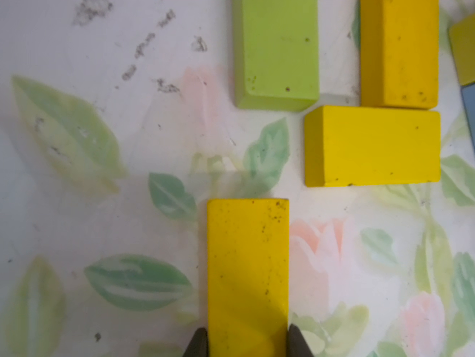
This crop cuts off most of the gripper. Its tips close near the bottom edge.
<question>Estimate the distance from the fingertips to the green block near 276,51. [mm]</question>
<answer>102 mm</answer>
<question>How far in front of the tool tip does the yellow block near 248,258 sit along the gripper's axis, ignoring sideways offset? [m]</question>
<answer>0.006 m</answer>
